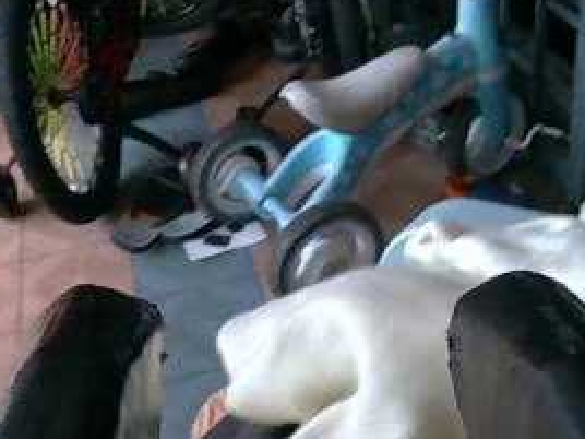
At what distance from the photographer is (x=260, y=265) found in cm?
113.7

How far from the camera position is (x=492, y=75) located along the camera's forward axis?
43.83 inches

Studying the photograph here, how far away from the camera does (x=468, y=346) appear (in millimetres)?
98

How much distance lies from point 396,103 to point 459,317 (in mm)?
992

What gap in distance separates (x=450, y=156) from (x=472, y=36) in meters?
0.159

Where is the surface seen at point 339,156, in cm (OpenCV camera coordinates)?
(5.6, -7.6, 107.5)

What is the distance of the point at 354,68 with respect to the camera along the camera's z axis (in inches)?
46.37

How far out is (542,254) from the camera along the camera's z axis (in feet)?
0.643

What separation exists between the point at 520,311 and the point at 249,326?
0.118m

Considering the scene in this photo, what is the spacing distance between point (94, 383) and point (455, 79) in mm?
1070

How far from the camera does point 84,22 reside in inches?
49.29

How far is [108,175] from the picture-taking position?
4.199 feet

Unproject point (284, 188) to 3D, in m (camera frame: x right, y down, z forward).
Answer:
(-0.010, -0.038, 1.129)

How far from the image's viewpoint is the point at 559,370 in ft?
0.247

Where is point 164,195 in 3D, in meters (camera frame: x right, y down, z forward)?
(-0.181, -0.033, 1.242)

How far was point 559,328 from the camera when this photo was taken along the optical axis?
82 mm
